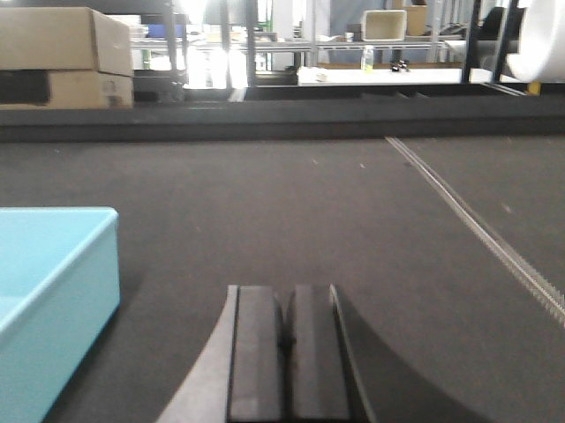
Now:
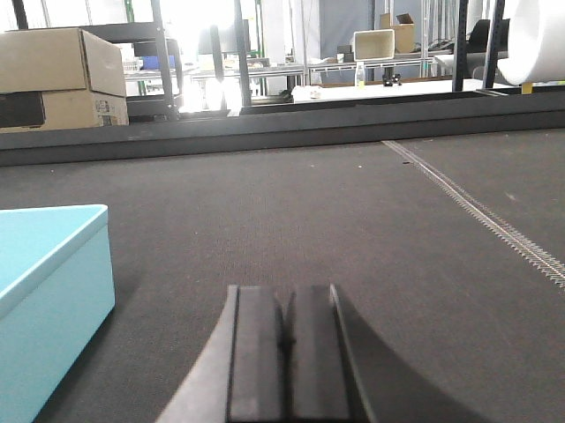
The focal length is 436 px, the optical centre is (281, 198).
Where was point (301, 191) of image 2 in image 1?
[303, 189]
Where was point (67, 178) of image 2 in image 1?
[72, 160]
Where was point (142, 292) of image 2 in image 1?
[146, 290]
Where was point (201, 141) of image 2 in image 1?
[206, 128]
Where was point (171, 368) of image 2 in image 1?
[173, 372]
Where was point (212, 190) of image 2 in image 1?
[215, 183]
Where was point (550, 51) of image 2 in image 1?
[561, 51]
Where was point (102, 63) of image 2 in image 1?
[111, 44]
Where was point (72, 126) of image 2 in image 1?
[78, 106]
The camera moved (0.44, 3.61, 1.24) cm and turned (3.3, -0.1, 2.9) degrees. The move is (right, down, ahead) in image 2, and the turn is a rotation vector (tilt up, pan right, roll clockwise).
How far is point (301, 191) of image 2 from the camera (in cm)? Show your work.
Match in image 1: (303, 189)
Lens distortion: small
With the camera's turn undone = (303, 189) rotated by (-3.3, 0.1, -2.9) degrees = (304, 213)
Disparity in y = 213 - 191 = 22 px
Pixels from centre = 213 - 198 = 15 px
Depth = (focal length * move down - pixels from centre * move ahead) / disparity = (436 * 3.61 - 15 * 1.24) / 22 = (1573.96 - 18.6) / 22 = 1555.36 / 22 = 70.7 cm
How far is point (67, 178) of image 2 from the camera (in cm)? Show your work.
Match in image 1: (72, 160)
Lens distortion: small
With the camera's turn undone = (72, 160) rotated by (-3.3, 0.1, -2.9) degrees = (72, 196)
Disparity in y = 196 - 178 = 18 px
Pixels from centre = 196 - 198 = -2 px
Depth = (focal length * move down - pixels from centre * move ahead) / disparity = (436 * 3.61 - (-2) * 1.24) / 18 = (1573.96 - (-2.48)) / 18 = 1576.44 / 18 = 87.6 cm
